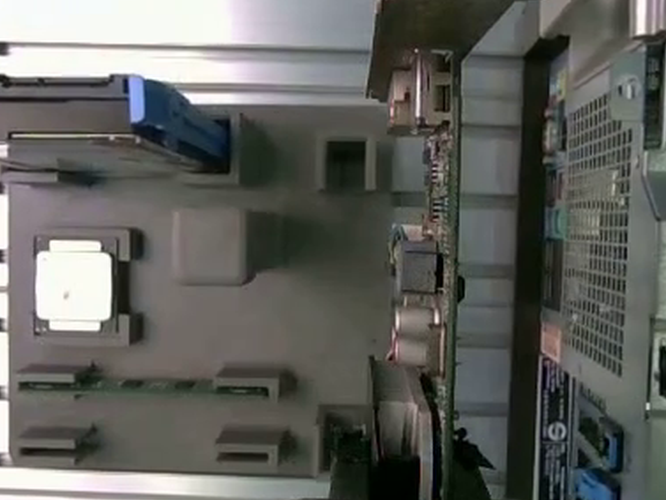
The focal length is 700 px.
Input: Measure how far the surface at (156, 235) and the gpu at pixel (440, 276) are from each other.
Output: 286mm
Input: Measure how far the surface at (89, 340) and the surface at (103, 350) are from each other.
Output: 14mm
Input: Measure how far the surface at (325, 18) and the surface at (112, 451) are from each other.
Output: 276mm
Input: Measure how far the surface at (262, 175) and the surface at (177, 292) are from each other.
Output: 82mm
Input: From this vantage point, how far off is the surface at (156, 235)?
Output: 399mm
